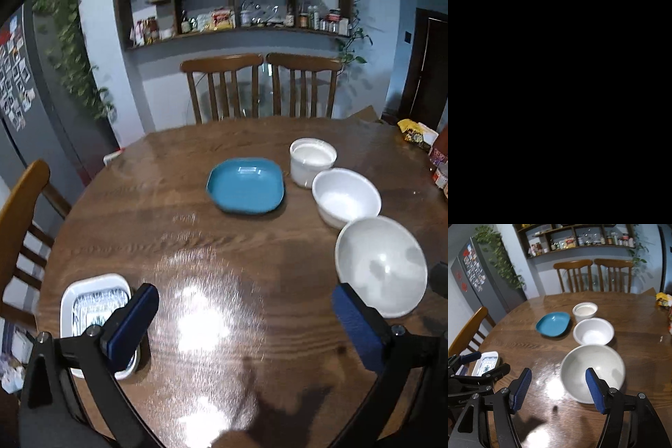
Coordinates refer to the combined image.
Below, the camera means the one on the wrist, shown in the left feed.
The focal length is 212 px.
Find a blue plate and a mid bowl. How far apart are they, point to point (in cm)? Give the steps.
Blue plate: pixel (246, 189), depth ≈ 41.0 cm
Mid bowl: pixel (347, 198), depth ≈ 37.7 cm
Gap in the image plane ≈ 19.6 cm
Depth gap = 41.0 − 37.7 = 3.3 cm
Straight-line distance = √(gap in the image plane² + depth gap²) = √(19.6² + 3.3²) = 19.9 cm
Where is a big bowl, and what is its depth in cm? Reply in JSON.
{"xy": [381, 265], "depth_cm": 28.4}
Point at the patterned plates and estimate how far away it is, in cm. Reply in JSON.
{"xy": [92, 306], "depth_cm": 26.2}
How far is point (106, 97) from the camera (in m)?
0.890
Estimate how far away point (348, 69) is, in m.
0.990
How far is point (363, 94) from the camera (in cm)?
112.9
